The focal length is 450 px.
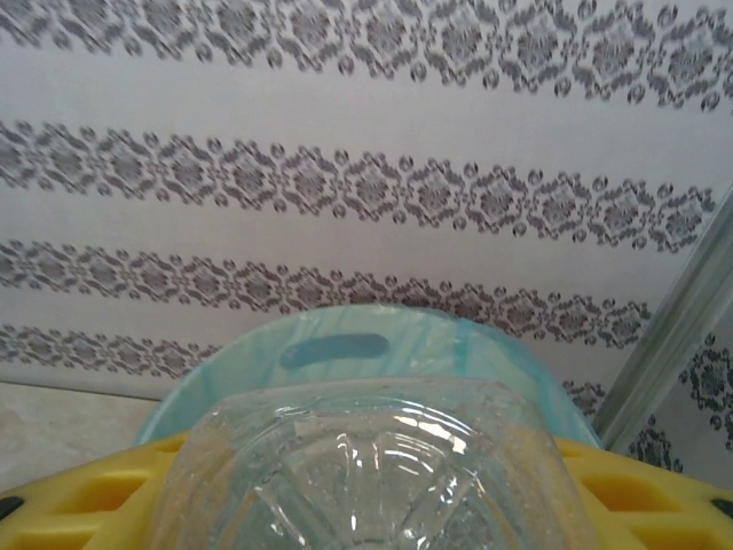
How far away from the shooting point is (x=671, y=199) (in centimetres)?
41.5

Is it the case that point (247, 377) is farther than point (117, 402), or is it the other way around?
point (117, 402)

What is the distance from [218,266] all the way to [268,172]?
0.429ft

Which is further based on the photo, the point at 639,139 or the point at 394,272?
the point at 394,272

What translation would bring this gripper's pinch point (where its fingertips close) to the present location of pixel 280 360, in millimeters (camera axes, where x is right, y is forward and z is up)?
(-66, 248, -26)

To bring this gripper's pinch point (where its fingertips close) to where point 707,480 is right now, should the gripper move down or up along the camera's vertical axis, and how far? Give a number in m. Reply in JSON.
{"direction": "down", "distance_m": 0.163}

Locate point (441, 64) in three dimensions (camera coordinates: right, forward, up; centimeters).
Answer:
(6.1, 36.4, 17.5)

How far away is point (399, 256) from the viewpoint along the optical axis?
0.47 meters

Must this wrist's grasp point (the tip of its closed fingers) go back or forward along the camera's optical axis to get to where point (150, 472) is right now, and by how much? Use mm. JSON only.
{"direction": "back", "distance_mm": 23}

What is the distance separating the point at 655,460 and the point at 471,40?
50.2 centimetres

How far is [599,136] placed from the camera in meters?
0.39

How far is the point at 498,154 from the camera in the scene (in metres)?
0.40

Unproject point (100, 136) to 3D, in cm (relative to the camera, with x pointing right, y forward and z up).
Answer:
(-25.0, 41.8, 13.4)

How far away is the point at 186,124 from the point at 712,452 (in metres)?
0.59

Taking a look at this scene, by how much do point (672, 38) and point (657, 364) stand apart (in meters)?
0.34

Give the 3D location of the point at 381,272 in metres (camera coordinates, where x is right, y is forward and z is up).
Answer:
(0.016, 0.487, 0.008)

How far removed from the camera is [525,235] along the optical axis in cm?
44.9

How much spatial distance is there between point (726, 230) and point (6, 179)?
0.70 m

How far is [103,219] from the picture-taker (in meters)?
0.47

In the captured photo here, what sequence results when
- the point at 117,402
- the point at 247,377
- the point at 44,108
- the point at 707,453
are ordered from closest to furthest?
the point at 247,377 → the point at 44,108 → the point at 707,453 → the point at 117,402

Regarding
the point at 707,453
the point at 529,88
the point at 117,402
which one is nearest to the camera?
the point at 529,88

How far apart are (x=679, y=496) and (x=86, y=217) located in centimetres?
53.8

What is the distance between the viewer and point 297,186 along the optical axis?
43.6 cm

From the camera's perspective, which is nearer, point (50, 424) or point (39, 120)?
point (39, 120)

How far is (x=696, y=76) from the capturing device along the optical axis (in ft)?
1.16

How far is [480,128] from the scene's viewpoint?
0.39m

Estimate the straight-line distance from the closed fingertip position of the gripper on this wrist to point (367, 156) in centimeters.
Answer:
35.3
